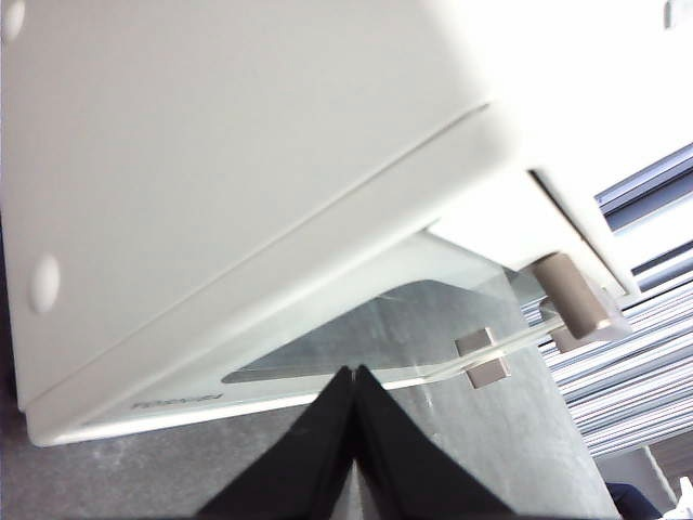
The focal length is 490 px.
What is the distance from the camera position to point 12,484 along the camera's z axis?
17.7 centimetres

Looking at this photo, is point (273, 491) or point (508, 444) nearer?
point (273, 491)

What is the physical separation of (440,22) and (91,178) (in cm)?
11.8

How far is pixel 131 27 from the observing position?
15.6 cm

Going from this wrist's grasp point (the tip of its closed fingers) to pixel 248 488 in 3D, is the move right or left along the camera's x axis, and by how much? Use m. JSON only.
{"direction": "left", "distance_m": 0.017}

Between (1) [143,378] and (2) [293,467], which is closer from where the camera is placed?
(2) [293,467]

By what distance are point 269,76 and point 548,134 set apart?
0.067 m

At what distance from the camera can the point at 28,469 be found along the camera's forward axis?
18.4cm

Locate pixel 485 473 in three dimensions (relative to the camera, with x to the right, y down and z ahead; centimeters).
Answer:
(13.4, 21.9, 50.7)

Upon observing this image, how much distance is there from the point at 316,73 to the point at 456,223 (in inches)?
1.81

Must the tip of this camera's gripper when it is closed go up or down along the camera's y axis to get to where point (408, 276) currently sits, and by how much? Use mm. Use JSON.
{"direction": "up", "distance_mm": 25}

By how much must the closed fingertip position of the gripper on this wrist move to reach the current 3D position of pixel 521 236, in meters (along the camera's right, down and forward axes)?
(0.044, -0.036, 0.010)

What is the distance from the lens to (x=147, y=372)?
13.3 cm

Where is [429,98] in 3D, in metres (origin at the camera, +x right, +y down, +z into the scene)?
(0.014, -0.031, 0.095)

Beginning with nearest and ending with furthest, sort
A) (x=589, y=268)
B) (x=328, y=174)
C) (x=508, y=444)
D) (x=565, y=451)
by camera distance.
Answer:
1. (x=328, y=174)
2. (x=589, y=268)
3. (x=508, y=444)
4. (x=565, y=451)

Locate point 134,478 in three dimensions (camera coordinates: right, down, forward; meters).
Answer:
(-0.096, 0.094, 0.215)

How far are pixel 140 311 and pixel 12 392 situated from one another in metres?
0.101

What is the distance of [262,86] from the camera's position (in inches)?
4.71

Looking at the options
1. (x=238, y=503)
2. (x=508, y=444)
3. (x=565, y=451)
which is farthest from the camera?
(x=565, y=451)

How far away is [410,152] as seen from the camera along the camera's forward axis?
0.095 meters

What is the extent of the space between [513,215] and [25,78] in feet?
0.643

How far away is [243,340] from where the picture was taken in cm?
13.0

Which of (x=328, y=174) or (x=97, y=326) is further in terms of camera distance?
(x=97, y=326)

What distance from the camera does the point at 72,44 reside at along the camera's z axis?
177 mm

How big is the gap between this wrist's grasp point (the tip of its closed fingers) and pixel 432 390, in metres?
0.399

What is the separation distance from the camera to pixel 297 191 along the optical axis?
0.358 ft

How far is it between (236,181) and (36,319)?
0.310 feet
